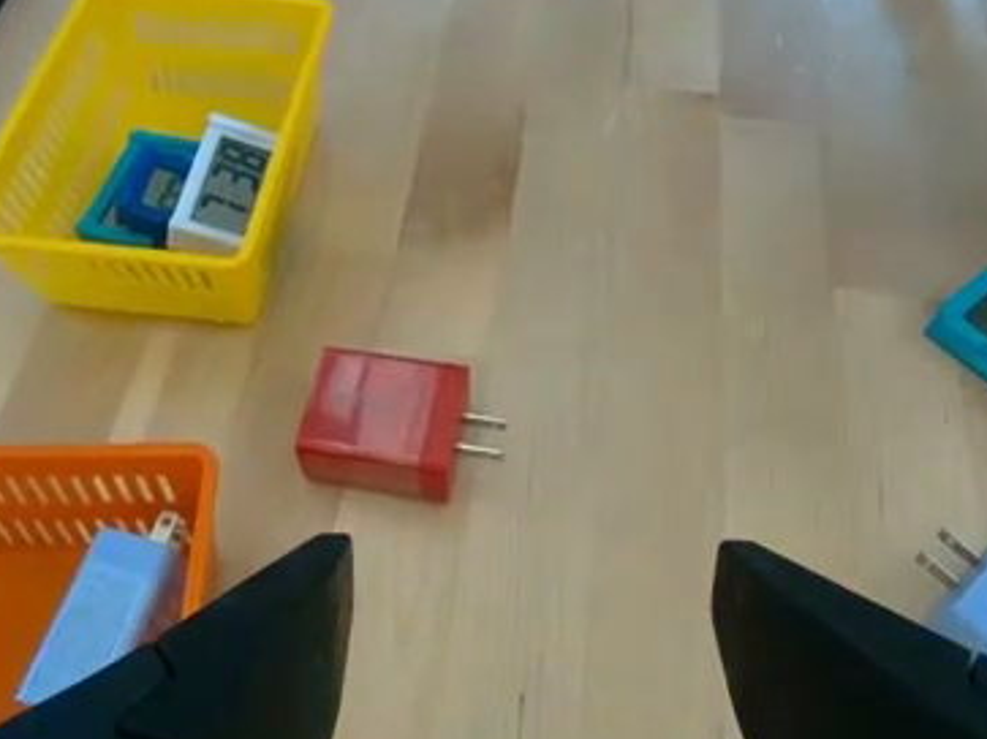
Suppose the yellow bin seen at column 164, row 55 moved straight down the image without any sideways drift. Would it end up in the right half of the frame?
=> no
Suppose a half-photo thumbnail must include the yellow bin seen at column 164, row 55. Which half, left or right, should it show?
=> left
